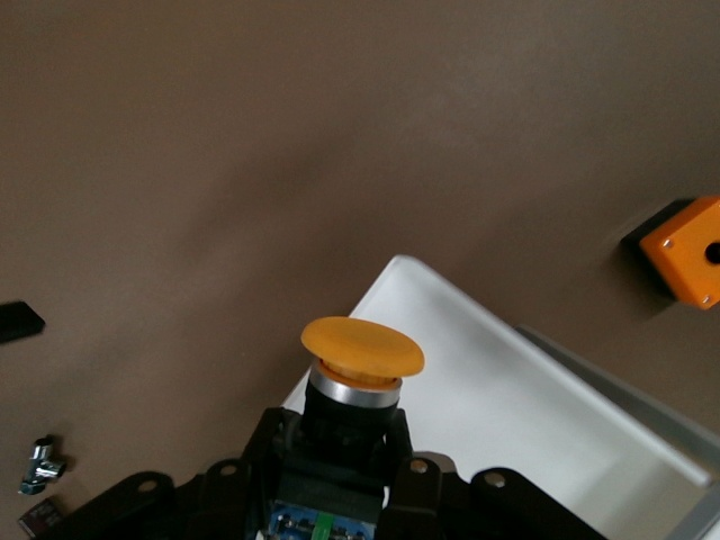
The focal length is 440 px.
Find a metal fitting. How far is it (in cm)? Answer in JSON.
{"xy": [43, 469], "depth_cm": 48.2}
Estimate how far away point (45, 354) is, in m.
0.485
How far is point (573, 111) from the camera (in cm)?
43.5
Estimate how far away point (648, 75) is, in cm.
42.9
